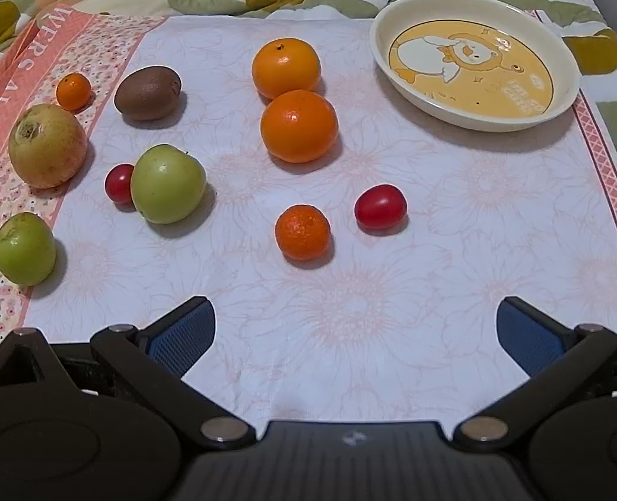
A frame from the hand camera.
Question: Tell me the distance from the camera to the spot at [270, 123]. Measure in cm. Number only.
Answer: 31.1

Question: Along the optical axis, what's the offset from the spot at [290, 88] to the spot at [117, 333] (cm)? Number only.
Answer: -24.9

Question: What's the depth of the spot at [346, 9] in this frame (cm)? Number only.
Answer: 67.3

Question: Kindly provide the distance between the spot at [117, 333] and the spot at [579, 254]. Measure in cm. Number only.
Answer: 30.7

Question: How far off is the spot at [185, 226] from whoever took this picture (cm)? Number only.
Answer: 31.6

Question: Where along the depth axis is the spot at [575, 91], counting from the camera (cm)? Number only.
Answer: 31.6

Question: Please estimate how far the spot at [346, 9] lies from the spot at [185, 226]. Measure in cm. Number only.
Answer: 55.1

